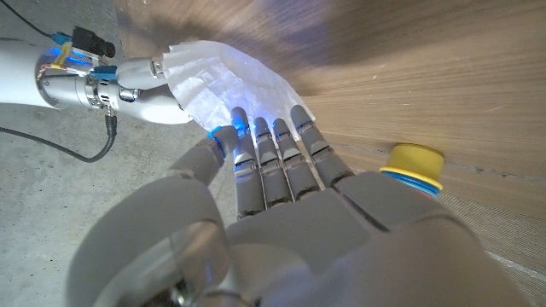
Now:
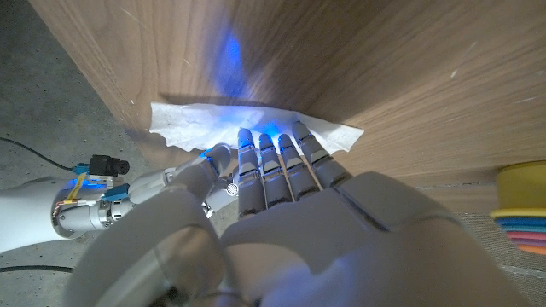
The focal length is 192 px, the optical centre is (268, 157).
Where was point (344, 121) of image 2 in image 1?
[313, 82]
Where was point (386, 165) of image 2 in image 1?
[334, 123]
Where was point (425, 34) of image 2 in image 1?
[361, 51]
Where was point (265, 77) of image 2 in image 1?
[269, 34]
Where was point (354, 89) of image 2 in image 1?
[323, 64]
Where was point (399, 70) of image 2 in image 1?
[348, 64]
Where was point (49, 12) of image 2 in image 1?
out of view
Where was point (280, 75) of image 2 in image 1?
[279, 37]
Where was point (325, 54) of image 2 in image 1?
[310, 37]
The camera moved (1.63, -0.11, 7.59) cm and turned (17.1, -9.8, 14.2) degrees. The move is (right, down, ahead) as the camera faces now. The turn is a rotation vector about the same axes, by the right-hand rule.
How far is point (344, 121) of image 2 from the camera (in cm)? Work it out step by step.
Match in image 1: (313, 82)
Lens distortion: small, but non-square pixels can throw off triangulation
Depth: about 16.8 cm
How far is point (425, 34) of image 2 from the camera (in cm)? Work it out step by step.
Match in image 1: (361, 51)
Lens distortion: small, but non-square pixels can throw off triangulation
Depth: about 8.8 cm
